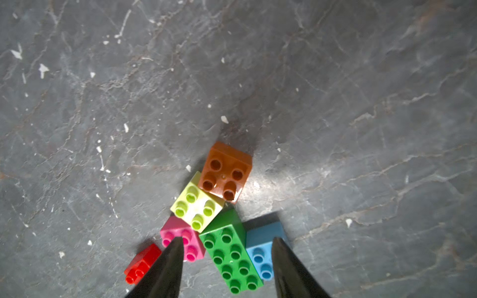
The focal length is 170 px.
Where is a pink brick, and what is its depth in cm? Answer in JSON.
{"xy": [176, 228], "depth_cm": 14.2}
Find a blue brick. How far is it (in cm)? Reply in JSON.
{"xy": [260, 236], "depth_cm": 14.0}
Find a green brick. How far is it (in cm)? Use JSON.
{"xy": [222, 237], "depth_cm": 13.4}
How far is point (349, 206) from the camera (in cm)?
13.3
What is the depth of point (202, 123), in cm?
13.2
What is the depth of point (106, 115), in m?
0.141
